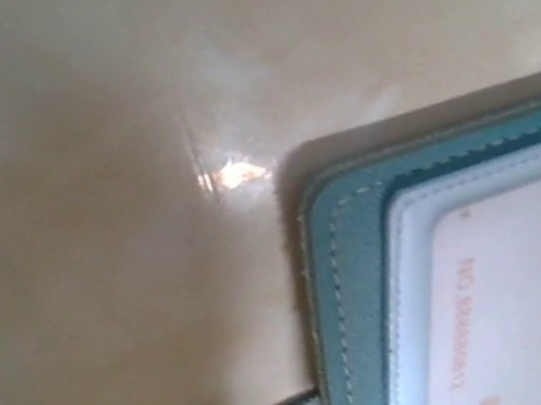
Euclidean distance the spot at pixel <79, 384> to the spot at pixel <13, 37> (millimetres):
46
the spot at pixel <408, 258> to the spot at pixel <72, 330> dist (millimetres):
46
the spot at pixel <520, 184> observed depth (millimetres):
90
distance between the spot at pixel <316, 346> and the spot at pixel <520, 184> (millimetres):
38
